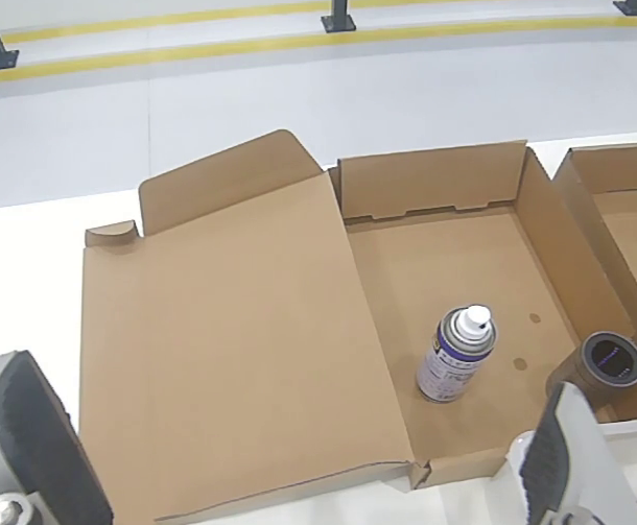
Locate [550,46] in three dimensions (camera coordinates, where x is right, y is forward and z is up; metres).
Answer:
(0.982, 2.313, 0.909)

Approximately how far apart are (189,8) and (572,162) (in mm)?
2166

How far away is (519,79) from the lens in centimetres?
215.5

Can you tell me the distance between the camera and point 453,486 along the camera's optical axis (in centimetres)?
39.7

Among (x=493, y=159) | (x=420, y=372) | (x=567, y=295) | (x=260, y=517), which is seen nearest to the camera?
(x=260, y=517)

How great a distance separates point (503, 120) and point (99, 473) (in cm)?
194.9

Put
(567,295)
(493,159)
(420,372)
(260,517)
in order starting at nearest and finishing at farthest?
(260,517) → (420,372) → (567,295) → (493,159)

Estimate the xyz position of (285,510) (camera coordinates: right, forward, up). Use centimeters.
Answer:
(-2.6, 37.9, -20.0)

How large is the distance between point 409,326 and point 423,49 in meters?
2.04

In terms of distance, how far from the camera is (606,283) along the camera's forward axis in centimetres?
46.0

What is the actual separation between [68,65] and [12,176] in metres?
0.66

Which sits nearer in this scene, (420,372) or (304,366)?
(304,366)

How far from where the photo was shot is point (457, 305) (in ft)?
1.68

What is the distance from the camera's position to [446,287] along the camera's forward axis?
0.52 m

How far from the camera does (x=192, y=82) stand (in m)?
2.09

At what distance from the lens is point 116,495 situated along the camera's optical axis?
0.37m

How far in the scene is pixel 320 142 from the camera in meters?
1.89

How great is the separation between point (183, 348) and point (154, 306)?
0.202 feet

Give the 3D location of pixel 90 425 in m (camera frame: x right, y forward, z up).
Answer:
(-0.200, 0.410, -0.140)

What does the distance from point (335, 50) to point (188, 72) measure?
0.61 metres

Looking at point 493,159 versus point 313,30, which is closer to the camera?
point 493,159

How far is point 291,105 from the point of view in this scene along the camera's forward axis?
201.1 centimetres

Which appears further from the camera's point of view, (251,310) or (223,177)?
(223,177)
